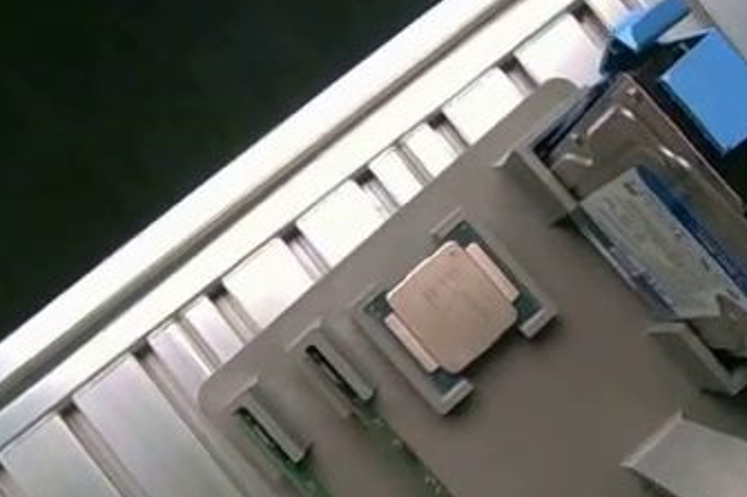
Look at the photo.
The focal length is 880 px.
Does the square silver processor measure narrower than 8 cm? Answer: Yes
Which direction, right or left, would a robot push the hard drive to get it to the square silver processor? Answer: Left
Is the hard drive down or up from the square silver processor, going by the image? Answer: Up
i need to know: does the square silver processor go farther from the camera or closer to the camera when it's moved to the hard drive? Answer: Closer
